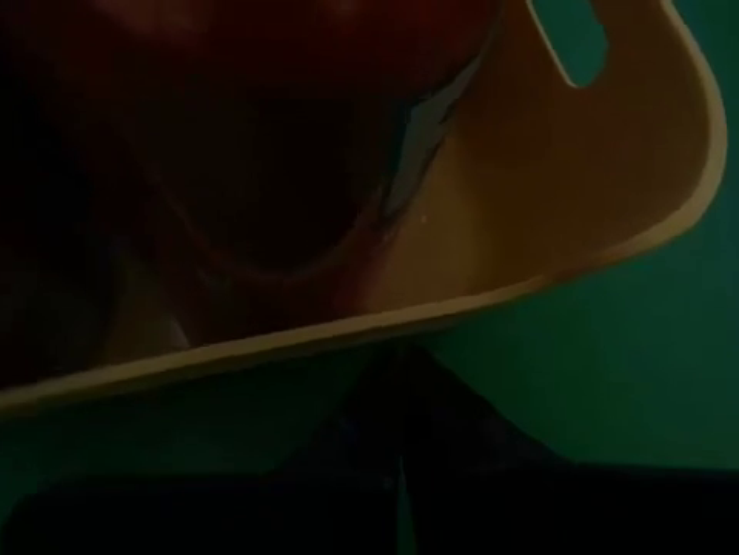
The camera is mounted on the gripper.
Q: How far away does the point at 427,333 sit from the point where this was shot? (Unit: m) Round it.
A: Somewhere near 0.16 m.
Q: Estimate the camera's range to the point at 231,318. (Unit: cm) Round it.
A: The camera is 11 cm from the point at 231,318.
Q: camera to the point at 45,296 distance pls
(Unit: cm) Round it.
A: It's 10 cm away.
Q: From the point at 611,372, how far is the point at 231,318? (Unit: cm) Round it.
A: 12 cm or so.
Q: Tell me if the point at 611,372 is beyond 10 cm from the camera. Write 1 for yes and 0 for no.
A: 1
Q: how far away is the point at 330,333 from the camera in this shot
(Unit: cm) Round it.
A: It's roughly 9 cm from the lens.
